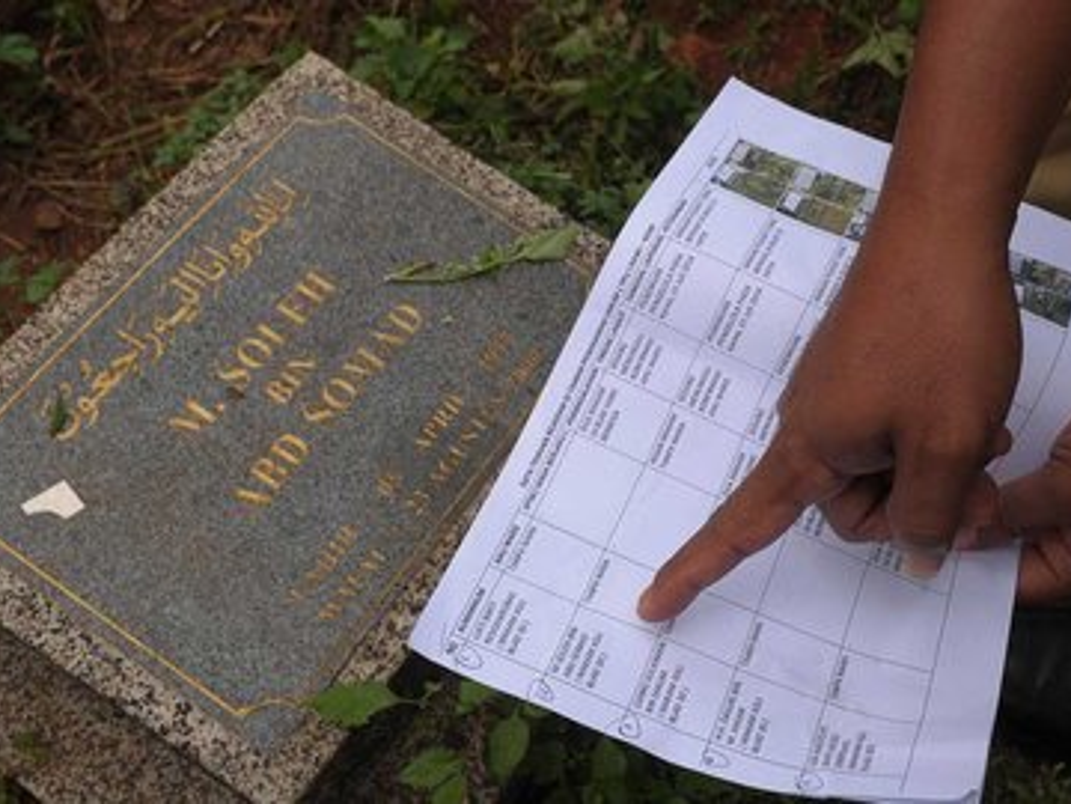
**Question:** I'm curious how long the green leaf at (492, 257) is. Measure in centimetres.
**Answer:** 8.9

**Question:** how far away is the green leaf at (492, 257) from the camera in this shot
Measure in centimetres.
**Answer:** 80.4

